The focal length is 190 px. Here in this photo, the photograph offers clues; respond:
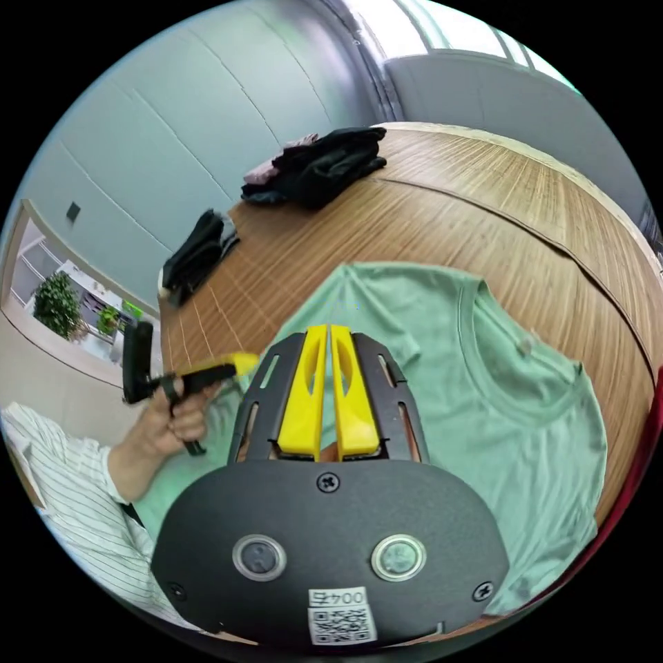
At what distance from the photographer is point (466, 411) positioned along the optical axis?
216mm

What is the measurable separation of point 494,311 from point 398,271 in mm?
182

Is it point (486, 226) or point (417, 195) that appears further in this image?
point (417, 195)

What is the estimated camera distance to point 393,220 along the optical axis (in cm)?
40.2

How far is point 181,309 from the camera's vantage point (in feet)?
2.01

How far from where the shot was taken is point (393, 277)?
1.099 feet

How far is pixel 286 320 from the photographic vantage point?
1.262ft

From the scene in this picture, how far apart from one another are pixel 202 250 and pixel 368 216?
57.3cm

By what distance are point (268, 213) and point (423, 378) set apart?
2.560ft

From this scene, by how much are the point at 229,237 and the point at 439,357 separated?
79.3 cm

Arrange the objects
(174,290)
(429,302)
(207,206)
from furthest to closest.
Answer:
(207,206) > (174,290) > (429,302)

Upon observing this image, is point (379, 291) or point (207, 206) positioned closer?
point (379, 291)

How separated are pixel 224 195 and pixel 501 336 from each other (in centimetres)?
221.0

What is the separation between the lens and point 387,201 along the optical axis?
44.4cm

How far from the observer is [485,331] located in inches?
9.55

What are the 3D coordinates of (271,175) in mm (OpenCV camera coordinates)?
(-232, -621, 567)

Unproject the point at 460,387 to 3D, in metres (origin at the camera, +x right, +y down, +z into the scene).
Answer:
(0.182, 0.071, 0.232)

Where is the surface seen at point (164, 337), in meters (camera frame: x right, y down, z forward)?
(-0.677, 0.002, 0.602)

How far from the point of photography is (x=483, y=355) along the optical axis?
23.3 cm

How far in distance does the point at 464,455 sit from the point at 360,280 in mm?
333

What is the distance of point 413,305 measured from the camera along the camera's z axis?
304 mm

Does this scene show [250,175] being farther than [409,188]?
Yes

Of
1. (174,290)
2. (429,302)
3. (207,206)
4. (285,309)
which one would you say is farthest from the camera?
(207,206)
